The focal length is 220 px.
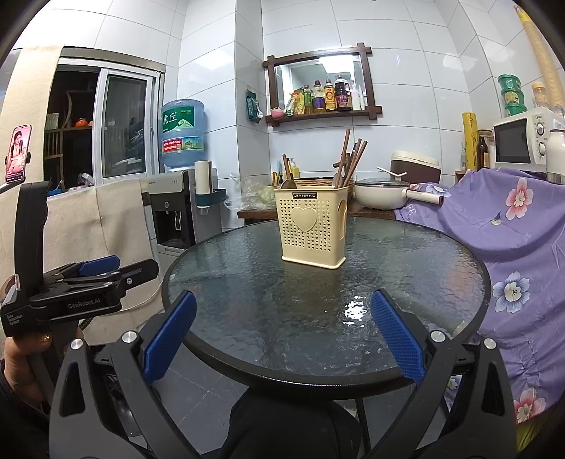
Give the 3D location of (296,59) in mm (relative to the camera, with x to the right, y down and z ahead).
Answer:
(98, -1188, 1195)

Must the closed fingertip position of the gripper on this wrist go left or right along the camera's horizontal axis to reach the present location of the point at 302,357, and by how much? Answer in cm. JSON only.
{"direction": "right", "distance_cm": 2.1}

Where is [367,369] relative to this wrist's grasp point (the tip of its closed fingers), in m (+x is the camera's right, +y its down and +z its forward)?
(0.087, 0.111, 0.049)

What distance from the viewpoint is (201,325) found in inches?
10.62

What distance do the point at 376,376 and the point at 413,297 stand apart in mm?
175

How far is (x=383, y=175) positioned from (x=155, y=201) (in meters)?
1.40

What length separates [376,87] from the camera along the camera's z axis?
1.10 m

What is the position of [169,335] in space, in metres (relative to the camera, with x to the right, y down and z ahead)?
(-0.050, 0.048, 0.078)

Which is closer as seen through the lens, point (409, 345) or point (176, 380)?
point (409, 345)

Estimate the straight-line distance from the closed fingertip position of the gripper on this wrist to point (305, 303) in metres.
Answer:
0.20

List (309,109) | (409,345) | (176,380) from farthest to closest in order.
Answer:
(309,109) > (176,380) > (409,345)

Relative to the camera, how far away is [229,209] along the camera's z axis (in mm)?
1183

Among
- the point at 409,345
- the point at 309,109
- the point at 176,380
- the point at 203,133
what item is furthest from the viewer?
the point at 309,109

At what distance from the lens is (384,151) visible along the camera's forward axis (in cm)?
121.7

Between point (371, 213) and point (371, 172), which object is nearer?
point (371, 213)

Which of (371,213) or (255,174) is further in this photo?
(255,174)

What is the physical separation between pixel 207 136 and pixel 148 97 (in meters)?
0.52

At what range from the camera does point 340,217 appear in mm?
413

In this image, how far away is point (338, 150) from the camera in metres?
1.32

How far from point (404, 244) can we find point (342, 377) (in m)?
0.43

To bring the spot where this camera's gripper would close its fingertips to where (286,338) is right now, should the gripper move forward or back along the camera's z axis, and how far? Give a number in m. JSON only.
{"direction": "forward", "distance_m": 0.114}

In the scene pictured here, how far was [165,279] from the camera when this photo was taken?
1.352ft

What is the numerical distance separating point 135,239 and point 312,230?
1100 mm

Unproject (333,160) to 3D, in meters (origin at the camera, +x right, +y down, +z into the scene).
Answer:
(0.337, -0.439, 1.354)

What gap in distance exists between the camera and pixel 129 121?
0.98m

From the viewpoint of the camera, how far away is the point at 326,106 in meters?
1.20

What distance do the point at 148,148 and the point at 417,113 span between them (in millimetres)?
1721
